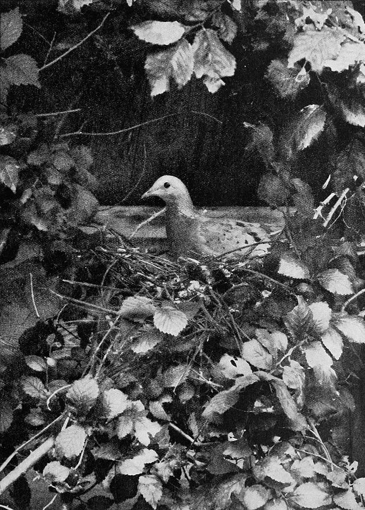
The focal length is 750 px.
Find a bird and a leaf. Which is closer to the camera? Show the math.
Bird: at (203, 227), depth: about 121.0 cm
Leaf: at (211, 60), depth: about 106.5 cm
Compare the depths: 106.5 < 121.0
Closer to the camera: leaf
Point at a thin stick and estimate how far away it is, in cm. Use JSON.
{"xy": [74, 46], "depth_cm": 109.8}
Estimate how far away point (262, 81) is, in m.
1.130
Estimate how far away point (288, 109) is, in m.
1.130
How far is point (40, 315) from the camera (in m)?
1.105
